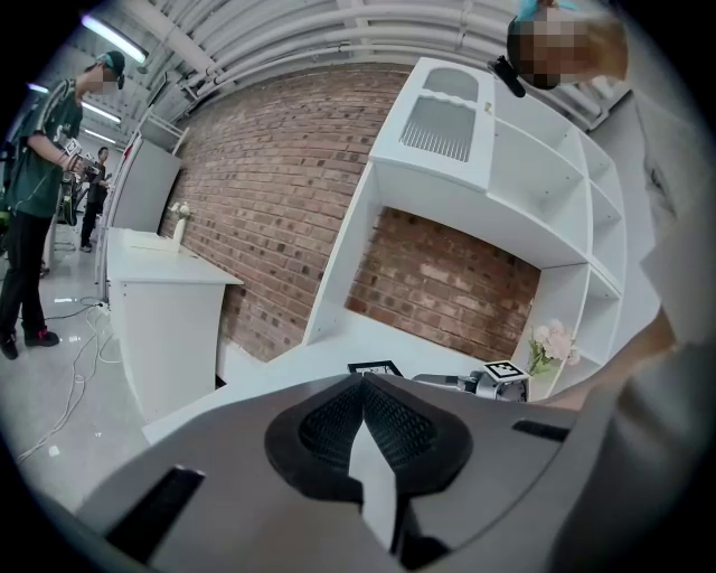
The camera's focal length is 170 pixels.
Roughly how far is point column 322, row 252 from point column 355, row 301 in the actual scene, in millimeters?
260mm
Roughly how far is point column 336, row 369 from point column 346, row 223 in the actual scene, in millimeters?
344mm
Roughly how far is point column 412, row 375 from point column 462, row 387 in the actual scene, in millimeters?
253mm
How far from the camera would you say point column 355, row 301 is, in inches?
27.5in
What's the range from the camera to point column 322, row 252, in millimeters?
727mm
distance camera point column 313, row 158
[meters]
0.737m
